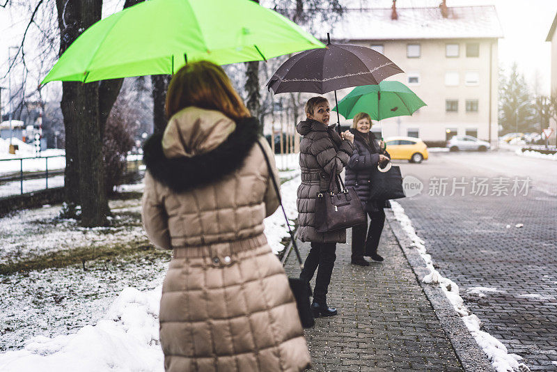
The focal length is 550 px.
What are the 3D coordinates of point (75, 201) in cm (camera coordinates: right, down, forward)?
(-455, 35, 1243)

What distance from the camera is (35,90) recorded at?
11.3 meters

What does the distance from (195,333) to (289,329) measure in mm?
408

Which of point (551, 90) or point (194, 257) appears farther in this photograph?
point (551, 90)

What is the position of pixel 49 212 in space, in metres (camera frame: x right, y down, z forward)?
(-5.61, 0.66, 13.59)

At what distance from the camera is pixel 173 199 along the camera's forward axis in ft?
7.80

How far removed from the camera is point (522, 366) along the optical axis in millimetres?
4102

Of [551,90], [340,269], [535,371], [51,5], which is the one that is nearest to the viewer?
[535,371]

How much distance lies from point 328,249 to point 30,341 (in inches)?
108

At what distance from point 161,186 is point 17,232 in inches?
376

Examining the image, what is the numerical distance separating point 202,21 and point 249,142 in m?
0.62

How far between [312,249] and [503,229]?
21.0 feet

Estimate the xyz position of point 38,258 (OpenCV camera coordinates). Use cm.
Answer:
(-361, 110, 835)

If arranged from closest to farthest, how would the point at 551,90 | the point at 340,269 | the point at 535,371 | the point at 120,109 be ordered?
the point at 535,371 < the point at 340,269 < the point at 120,109 < the point at 551,90

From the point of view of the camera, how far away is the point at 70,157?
12.6 m

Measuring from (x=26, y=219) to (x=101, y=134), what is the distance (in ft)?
9.97

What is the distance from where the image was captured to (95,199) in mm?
10859

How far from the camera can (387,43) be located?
192 ft

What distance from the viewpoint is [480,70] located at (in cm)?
5747

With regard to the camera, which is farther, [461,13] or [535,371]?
[461,13]

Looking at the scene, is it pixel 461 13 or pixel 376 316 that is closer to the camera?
pixel 376 316

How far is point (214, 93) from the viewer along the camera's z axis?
235 cm

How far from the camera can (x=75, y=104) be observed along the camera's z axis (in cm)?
1051
